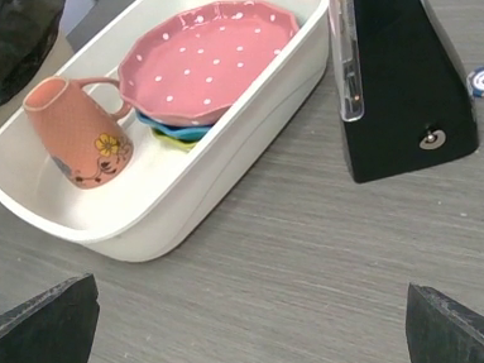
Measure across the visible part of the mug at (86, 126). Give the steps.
Physical span ≈ 11.5 cm
Endpoints: (60, 75), (113, 177)
Apparent span = √((113 − 60)² + (177 − 75)²) = 115 px
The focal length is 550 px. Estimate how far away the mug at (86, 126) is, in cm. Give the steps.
Depth = focal length × physical span ÷ apparent span = 550 × 11.5 ÷ 115 = 55.0 cm
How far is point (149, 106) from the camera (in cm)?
54.9
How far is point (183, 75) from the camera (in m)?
0.570
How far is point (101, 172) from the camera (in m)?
0.584
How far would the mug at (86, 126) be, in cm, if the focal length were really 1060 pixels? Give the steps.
Depth = focal length × physical span ÷ apparent span = 1060 × 11.5 ÷ 115 = 106.0 cm
